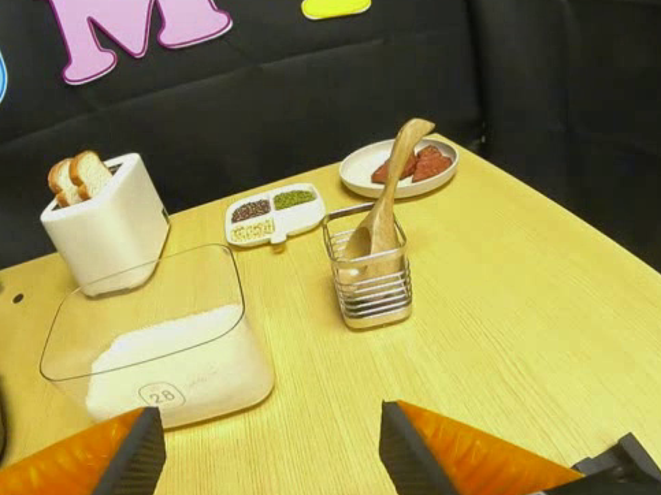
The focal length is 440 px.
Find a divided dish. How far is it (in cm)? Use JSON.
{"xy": [277, 212], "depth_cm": 68.6}
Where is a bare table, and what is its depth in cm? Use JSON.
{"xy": [552, 332], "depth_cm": 32.1}
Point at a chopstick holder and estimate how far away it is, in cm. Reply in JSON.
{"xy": [368, 270], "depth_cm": 38.8}
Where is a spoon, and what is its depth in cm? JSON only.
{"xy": [393, 175], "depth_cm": 41.3}
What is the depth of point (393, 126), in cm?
95.7
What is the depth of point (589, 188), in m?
0.819
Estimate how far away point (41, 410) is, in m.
0.407
